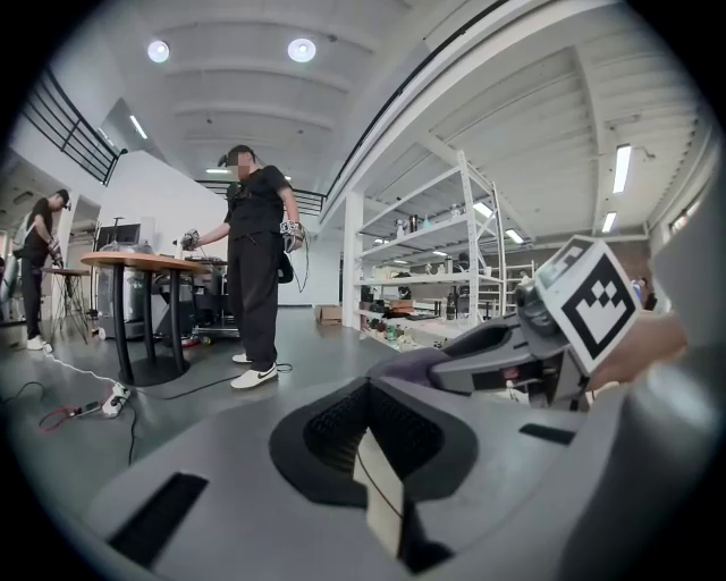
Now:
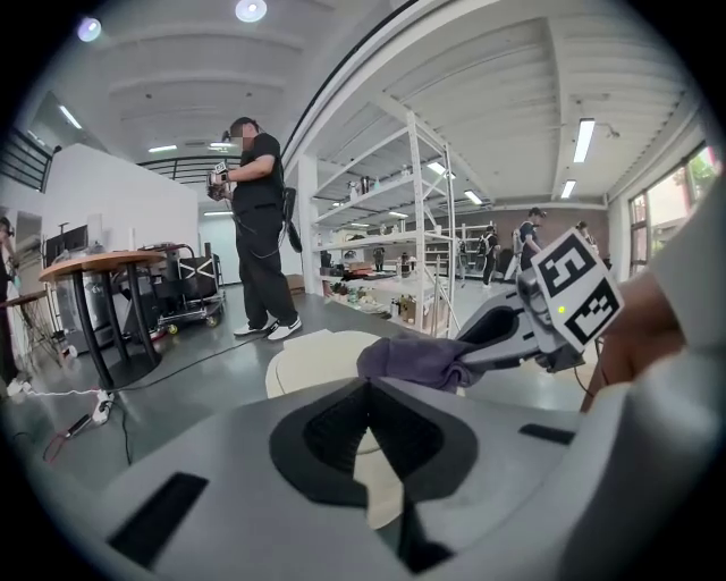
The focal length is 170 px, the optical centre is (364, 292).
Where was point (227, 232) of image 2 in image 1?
hidden
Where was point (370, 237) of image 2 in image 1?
[415, 276]
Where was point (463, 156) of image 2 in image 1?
[504, 194]
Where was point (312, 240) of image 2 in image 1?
[354, 273]
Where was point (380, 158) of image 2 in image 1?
[430, 197]
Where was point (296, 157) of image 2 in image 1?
[344, 193]
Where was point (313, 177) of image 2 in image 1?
[360, 214]
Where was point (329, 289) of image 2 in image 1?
[366, 324]
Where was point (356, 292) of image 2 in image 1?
[394, 329]
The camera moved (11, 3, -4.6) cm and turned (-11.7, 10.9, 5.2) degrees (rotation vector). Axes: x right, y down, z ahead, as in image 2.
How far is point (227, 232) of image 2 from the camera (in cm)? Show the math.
In image 1: hidden, so can't triangulate
Estimated depth ~ 418.6 cm
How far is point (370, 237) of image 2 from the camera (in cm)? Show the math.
In image 1: (415, 276)
Lens distortion: small
Without the rotation = (415, 276) rotated by (11.7, -10.9, -5.2) degrees = (379, 238)
Disparity in x = 379 - 370 = 9 px, too small to triangulate
Estimated depth ~ 151.3 cm
